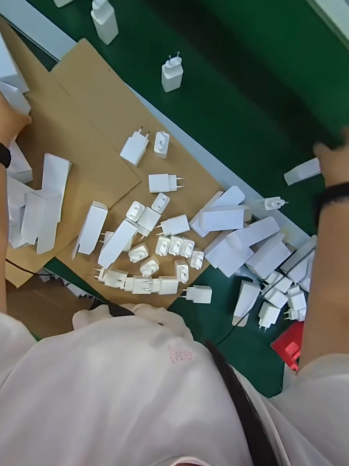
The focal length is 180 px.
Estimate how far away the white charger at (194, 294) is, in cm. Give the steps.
Opposite edges: (180, 295), (211, 297)
True size ≈ 8.1 cm
Size in pixels = √((211 − 180)² + (297 − 295)²) = 31 px
Distance = focal length × true size ÷ size in pixels = 180 × 8.1 ÷ 31 = 47.0 cm
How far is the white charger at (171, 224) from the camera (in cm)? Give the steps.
Opposite edges: (156, 233), (188, 224)
True size ≈ 8.0 cm
Size in pixels = √((188 − 156)² + (233 − 224)²) = 33 px
Distance = focal length × true size ÷ size in pixels = 180 × 8.0 ÷ 33 = 43.6 cm
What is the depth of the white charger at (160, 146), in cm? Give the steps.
Opposite edges: (163, 131), (159, 157)
True size ≈ 5.5 cm
Size in pixels = √((163 − 159)² + (157 − 131)²) = 26 px
Distance = focal length × true size ÷ size in pixels = 180 × 5.5 ÷ 26 = 38.1 cm
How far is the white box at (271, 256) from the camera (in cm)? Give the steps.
Opposite edges: (248, 268), (283, 235)
True size ≈ 11.5 cm
Size in pixels = √((283 − 248)² + (268 − 235)²) = 48 px
Distance = focal length × true size ÷ size in pixels = 180 × 11.5 ÷ 48 = 43.1 cm
